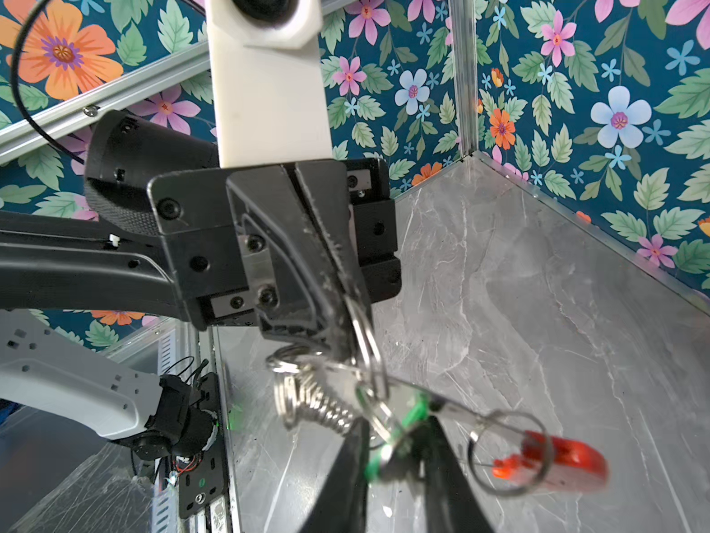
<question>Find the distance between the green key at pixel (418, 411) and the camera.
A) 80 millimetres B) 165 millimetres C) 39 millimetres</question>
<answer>A) 80 millimetres</answer>
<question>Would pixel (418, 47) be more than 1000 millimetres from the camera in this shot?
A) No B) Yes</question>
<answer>A) No</answer>
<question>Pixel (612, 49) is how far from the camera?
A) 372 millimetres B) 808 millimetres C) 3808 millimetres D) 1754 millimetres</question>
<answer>A) 372 millimetres</answer>
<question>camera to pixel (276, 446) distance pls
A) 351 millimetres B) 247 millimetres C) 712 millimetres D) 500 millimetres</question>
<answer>D) 500 millimetres</answer>
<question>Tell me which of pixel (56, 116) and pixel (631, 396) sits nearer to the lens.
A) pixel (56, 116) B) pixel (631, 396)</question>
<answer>B) pixel (631, 396)</answer>
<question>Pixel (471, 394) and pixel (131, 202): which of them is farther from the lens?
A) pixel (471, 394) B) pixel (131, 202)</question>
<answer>A) pixel (471, 394)</answer>
